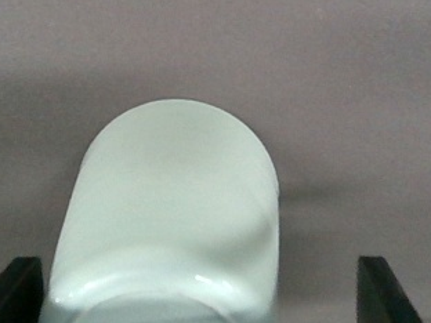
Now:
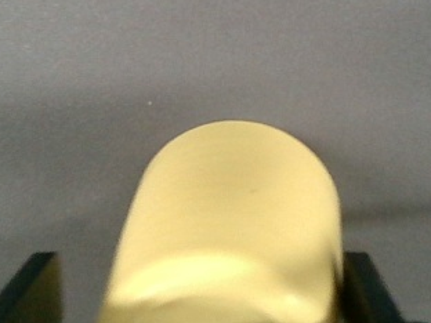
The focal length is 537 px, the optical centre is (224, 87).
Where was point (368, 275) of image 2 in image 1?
on the gripper
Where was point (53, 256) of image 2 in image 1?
on the gripper
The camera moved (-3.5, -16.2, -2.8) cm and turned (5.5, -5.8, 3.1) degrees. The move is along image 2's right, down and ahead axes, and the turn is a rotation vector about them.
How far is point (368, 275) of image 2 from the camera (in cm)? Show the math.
In image 1: it moves with the camera, so can't triangulate
Depth ≈ 13.5 cm
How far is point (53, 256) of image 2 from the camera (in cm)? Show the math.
In image 1: it moves with the camera, so can't triangulate
Depth ≈ 14.9 cm
